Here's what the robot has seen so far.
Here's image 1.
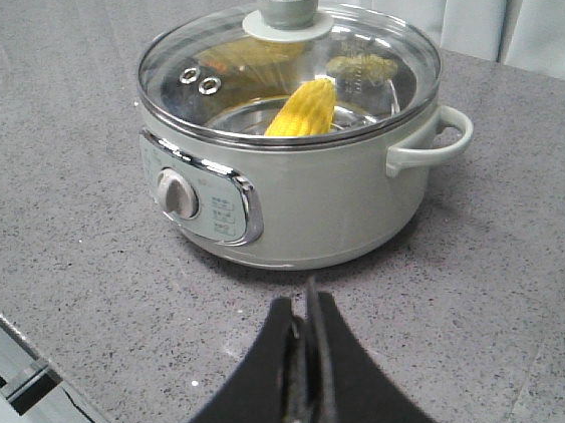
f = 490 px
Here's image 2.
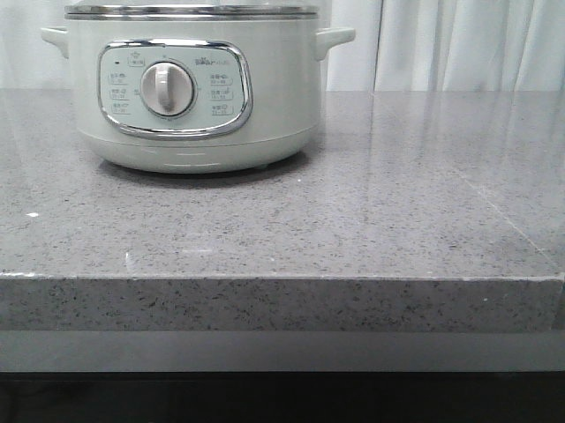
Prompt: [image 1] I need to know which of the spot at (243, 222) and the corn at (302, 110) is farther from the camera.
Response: The corn at (302, 110).

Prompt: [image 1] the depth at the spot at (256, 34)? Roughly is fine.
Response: 37 cm.

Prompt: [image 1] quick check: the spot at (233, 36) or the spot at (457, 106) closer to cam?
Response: The spot at (233, 36).

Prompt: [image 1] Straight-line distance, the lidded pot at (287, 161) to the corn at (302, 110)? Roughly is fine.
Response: 13 cm.

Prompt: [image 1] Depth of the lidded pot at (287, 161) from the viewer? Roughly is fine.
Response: 32 cm.

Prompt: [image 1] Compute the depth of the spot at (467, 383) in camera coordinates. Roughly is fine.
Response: 33 cm.

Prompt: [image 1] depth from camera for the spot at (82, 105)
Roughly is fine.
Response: 63 cm.

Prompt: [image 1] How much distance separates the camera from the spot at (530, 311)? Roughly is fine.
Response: 37 cm.

